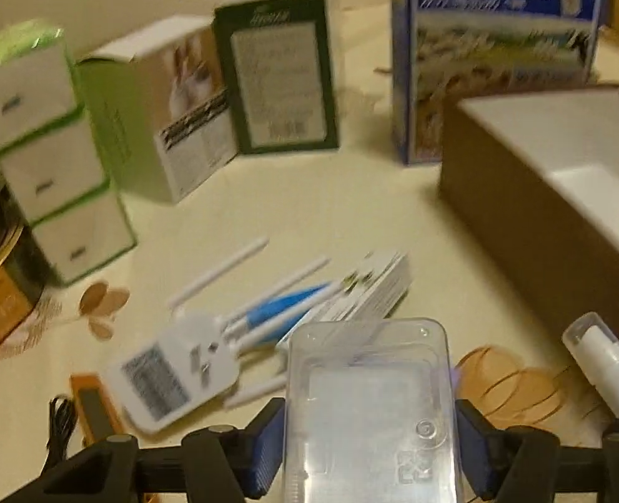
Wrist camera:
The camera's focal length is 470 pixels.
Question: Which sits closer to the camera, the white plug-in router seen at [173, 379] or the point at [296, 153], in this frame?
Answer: The white plug-in router seen at [173, 379].

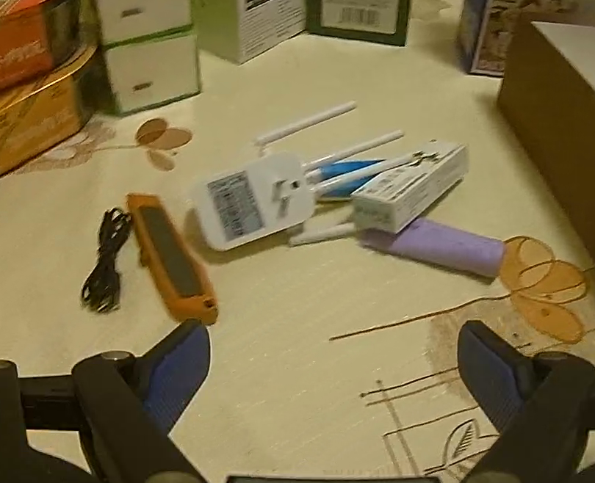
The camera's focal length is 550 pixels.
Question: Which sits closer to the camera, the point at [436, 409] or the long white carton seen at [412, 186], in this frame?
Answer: The point at [436, 409].

